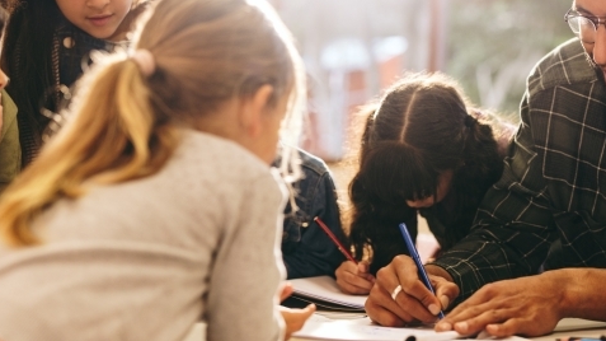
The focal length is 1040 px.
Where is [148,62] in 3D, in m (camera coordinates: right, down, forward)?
(-0.19, -0.13, 1.26)

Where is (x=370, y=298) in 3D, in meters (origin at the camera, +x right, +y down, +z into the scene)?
(0.11, 0.21, 1.75)

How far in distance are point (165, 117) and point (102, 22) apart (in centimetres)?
103

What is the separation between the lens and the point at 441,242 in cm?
232

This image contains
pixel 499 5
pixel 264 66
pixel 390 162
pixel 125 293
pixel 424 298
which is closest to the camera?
pixel 125 293

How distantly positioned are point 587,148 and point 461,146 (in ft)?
0.84

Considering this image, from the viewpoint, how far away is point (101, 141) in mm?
1207

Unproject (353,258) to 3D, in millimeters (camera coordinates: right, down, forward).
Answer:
(106, 184, 2166)

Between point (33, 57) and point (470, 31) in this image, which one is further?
point (470, 31)

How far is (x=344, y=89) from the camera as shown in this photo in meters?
5.19

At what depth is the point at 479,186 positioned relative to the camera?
2.24m

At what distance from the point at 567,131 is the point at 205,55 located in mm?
1111

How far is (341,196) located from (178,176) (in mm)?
1348

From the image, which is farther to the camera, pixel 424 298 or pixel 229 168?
pixel 424 298

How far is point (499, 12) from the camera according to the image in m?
4.78

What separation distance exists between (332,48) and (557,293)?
3.64 meters

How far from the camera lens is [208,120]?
4.29 ft

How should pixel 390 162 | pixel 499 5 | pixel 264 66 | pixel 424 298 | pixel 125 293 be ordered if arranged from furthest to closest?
pixel 499 5 → pixel 390 162 → pixel 424 298 → pixel 264 66 → pixel 125 293

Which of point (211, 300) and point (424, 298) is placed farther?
point (424, 298)

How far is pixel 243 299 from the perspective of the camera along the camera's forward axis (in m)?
1.22

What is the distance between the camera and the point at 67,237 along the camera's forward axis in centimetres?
108

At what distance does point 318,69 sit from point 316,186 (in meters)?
2.91

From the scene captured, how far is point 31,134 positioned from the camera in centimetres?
219
